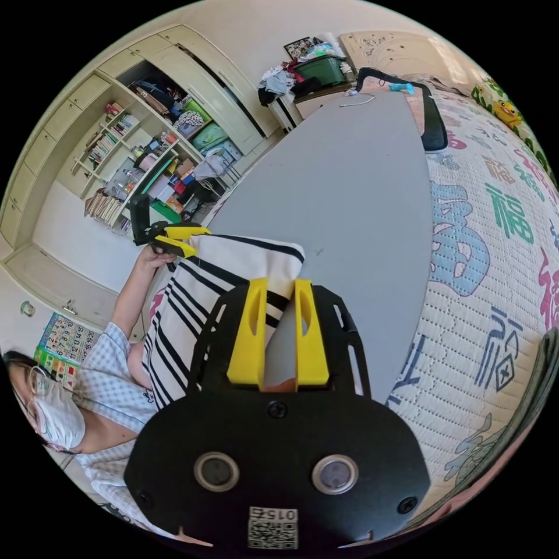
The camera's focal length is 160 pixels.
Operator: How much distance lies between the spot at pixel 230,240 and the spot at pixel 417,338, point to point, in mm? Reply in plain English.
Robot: The estimated distance from the spot at pixel 417,338 to the spot at pixel 230,240 is 264 mm.
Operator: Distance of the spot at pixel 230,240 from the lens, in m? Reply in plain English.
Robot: Seen from the camera, the spot at pixel 230,240 lies at a depth of 0.242 m.
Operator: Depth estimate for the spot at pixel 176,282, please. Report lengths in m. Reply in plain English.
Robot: The spot at pixel 176,282 is at a depth of 0.315 m.
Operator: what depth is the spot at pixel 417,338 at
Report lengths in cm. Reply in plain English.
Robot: The depth of the spot at pixel 417,338 is 11.4 cm.
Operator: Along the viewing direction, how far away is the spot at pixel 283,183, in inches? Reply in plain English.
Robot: The camera sees the spot at pixel 283,183 at a depth of 12.7 in.
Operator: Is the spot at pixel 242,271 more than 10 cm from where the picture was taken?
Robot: Yes.
